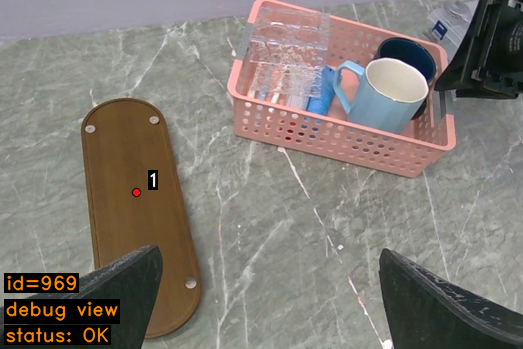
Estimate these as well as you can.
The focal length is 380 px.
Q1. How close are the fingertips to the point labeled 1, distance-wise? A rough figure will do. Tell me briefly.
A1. roughly 33 cm

